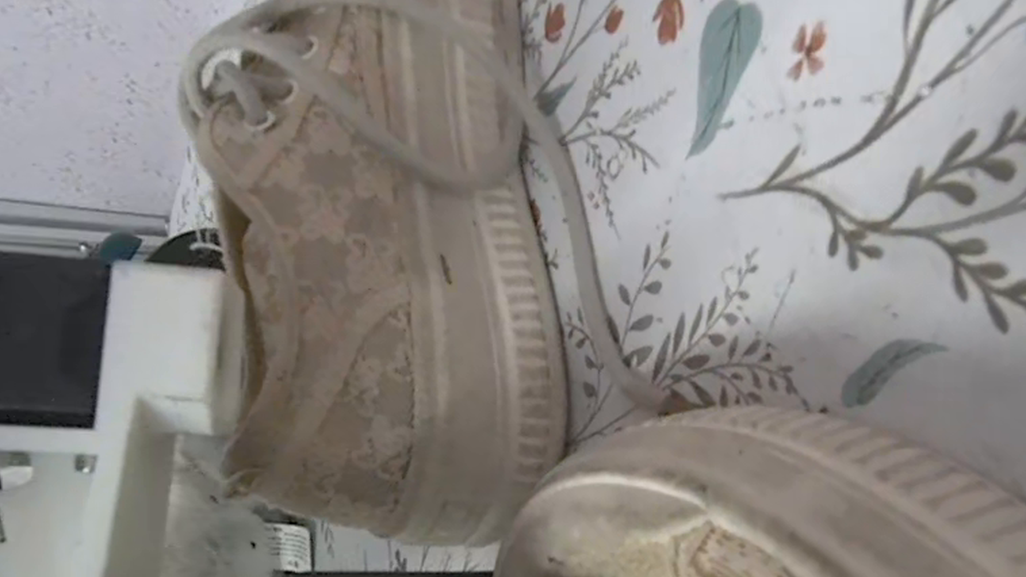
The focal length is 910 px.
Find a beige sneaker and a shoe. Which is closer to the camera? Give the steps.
Beige sneaker: pixel (353, 98), depth ≈ 25.0 cm
Shoe: pixel (850, 560), depth ≈ 13.1 cm
Compare the depths: 13.1 < 25.0
Closer to the camera: shoe
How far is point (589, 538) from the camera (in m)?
0.18
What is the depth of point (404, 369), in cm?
24.3
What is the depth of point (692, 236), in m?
0.22
